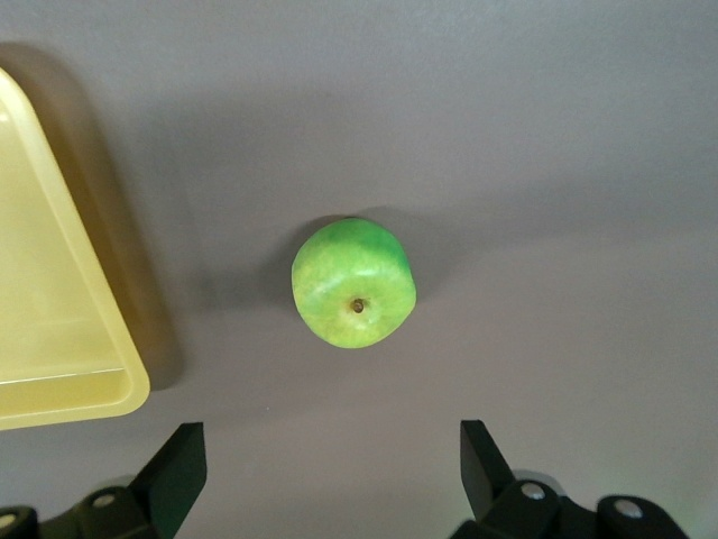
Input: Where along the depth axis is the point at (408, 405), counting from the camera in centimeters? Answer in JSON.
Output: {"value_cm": 39.1}
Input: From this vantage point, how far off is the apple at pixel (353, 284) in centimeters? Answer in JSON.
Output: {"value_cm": 25.3}
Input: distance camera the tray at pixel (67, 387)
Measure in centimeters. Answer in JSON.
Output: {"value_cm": 34.8}
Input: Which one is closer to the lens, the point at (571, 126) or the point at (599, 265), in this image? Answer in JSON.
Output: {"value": "point at (571, 126)"}
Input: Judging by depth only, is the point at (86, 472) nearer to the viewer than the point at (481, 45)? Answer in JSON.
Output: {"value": false}
